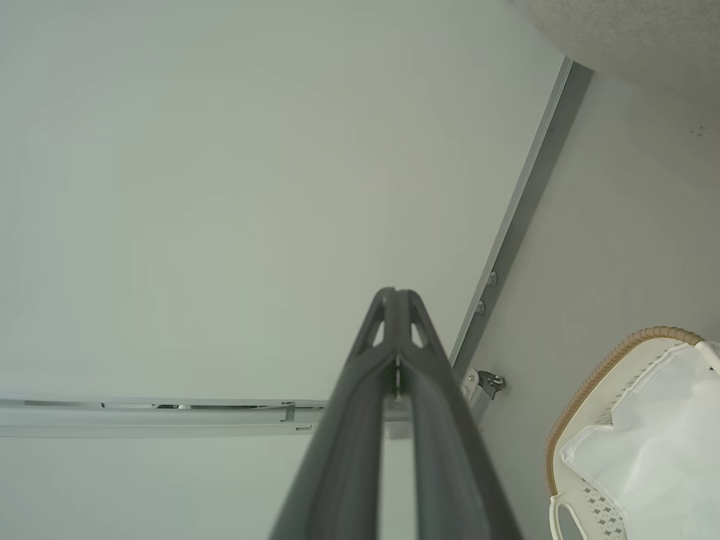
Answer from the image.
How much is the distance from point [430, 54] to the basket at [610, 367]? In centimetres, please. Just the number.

53.3

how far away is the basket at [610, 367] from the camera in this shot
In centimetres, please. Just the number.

39.1

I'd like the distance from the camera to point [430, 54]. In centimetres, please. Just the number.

59.3

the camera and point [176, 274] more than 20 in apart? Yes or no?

Yes

